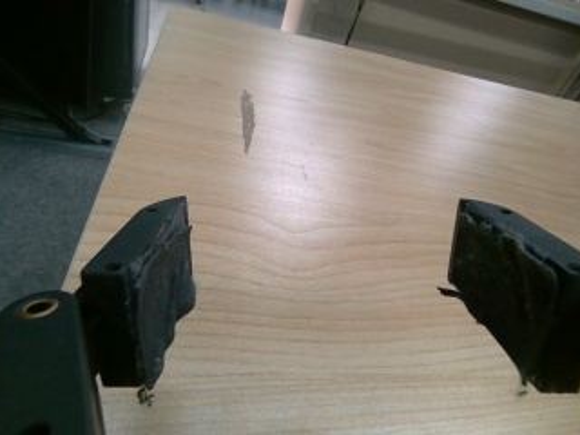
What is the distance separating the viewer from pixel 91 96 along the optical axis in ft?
4.252

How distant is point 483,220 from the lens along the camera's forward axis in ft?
0.300

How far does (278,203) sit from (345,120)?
0.443 ft

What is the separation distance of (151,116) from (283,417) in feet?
0.624

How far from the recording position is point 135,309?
67 millimetres

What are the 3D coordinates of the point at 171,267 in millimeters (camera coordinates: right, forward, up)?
(-26, 85, -11)

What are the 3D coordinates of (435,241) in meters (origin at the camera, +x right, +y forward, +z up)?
(0.081, 0.220, -0.014)

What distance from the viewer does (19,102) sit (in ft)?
4.332

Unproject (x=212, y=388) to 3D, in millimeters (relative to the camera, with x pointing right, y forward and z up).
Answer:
(-25, 126, -55)

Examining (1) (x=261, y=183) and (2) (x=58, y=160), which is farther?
(2) (x=58, y=160)

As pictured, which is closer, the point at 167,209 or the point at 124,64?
the point at 167,209

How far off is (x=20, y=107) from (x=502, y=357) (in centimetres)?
160.8

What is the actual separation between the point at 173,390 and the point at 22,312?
0.244ft

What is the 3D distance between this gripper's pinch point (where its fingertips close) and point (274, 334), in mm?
57

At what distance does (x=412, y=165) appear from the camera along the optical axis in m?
0.283

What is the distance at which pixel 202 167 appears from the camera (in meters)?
0.215

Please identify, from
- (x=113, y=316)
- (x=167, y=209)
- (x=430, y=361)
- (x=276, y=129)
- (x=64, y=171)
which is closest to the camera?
(x=113, y=316)

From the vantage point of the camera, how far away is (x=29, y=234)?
1.008 meters

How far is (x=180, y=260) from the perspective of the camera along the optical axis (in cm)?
9.2

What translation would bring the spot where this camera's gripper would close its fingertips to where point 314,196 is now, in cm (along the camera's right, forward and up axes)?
(0.6, 11.0, 1.4)

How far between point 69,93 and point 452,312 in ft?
4.551

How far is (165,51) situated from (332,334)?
0.278 meters

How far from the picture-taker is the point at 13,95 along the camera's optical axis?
50.37 inches

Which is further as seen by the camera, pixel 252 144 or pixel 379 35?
pixel 379 35

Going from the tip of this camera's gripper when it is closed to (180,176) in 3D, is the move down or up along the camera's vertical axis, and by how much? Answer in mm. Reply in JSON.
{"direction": "up", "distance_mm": 23}

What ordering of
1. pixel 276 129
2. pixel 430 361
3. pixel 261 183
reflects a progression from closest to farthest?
pixel 430 361 → pixel 261 183 → pixel 276 129

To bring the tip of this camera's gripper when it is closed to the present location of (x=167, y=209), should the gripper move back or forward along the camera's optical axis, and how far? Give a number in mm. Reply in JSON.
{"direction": "back", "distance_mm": 22}
